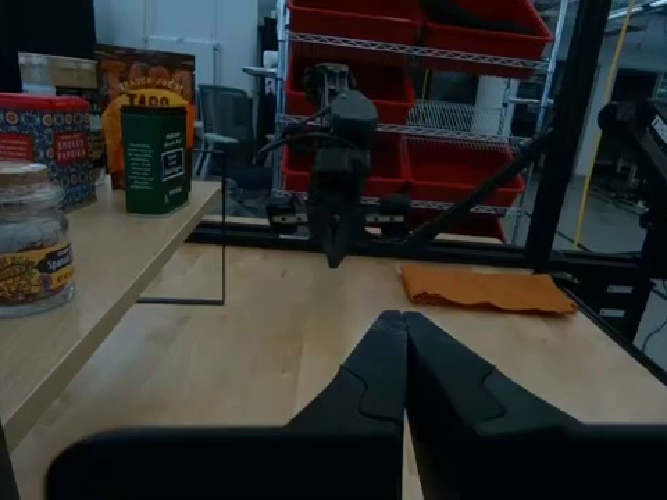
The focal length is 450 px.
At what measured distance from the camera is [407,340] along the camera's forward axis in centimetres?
8.5

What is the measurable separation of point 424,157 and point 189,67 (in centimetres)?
200.9

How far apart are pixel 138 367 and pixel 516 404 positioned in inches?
16.90

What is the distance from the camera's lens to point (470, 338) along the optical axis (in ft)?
1.713

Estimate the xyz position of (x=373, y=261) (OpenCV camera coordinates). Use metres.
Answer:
(0.067, 0.020, 0.747)

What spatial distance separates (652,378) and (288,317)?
0.410 m

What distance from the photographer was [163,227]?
1.113 ft

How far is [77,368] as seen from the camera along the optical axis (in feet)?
0.605

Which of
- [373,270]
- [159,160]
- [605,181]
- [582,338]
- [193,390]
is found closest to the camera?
[159,160]

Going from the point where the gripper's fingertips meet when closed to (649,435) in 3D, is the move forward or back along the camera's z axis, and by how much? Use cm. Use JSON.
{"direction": "back", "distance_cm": 7.5}

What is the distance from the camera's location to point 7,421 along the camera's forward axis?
141 mm

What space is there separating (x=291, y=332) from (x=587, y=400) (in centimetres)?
31.2

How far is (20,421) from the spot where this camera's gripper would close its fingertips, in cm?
12.6

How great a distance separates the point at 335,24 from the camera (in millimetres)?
1527

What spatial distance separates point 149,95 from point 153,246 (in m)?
0.183

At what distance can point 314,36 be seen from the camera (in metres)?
1.532

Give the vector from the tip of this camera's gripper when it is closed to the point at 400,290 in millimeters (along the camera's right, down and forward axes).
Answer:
(79, 38, 530)

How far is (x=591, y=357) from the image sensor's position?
1.633 ft

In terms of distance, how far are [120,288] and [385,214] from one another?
383 mm

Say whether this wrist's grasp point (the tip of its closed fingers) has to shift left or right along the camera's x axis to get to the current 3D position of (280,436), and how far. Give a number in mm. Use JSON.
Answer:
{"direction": "left", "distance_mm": 22}

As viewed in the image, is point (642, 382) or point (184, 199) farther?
point (642, 382)

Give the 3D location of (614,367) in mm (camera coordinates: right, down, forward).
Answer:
(316, 132, 481)

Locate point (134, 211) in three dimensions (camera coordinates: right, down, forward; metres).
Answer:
(-0.154, -0.030, 0.360)

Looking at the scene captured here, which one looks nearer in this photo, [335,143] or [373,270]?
[335,143]

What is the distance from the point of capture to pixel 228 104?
380.9 cm

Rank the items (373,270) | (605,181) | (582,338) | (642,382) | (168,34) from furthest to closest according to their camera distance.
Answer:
1. (605,181)
2. (168,34)
3. (373,270)
4. (582,338)
5. (642,382)

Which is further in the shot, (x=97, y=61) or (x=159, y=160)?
(x=97, y=61)
